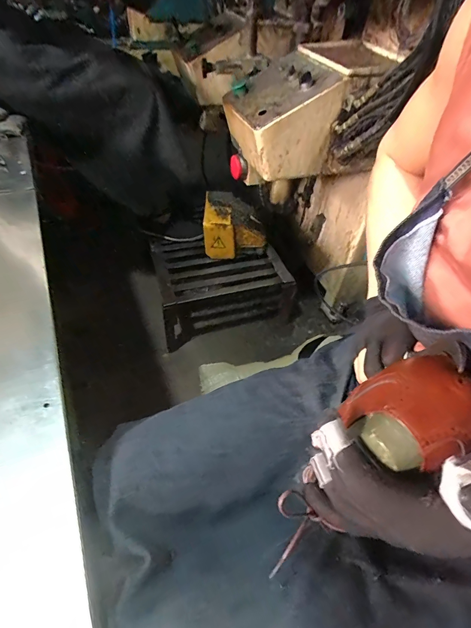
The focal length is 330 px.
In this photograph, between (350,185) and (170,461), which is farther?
(350,185)

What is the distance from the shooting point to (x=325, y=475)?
239 millimetres

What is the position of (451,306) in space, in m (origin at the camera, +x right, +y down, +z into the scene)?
(0.175, -0.006, 0.270)

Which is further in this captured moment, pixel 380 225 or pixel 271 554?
pixel 380 225

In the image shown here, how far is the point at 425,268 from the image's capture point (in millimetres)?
276

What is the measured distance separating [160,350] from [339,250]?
76.8cm

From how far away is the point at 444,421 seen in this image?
0.670 ft

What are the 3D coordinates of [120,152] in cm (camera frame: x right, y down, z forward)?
(-39.2, -54.9, 113.9)

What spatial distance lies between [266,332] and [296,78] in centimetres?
86.8

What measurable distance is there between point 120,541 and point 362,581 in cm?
21.4

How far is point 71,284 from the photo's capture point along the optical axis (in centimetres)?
110.2

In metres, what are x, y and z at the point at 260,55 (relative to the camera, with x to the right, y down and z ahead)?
(0.074, -0.774, 1.001)

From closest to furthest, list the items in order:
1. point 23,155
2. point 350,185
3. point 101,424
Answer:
1. point 23,155
2. point 350,185
3. point 101,424

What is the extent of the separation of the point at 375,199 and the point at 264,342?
966mm

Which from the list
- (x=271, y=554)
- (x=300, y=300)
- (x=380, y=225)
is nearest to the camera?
(x=271, y=554)

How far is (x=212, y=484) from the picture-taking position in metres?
0.341

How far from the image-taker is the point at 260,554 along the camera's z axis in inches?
12.32

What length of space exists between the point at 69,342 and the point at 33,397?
86.4cm

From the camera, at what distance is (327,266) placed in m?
1.254

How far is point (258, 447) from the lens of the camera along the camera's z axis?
0.365 meters

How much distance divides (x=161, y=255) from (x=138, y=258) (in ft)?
0.269

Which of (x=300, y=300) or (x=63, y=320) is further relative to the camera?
(x=300, y=300)

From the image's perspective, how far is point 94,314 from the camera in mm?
1138
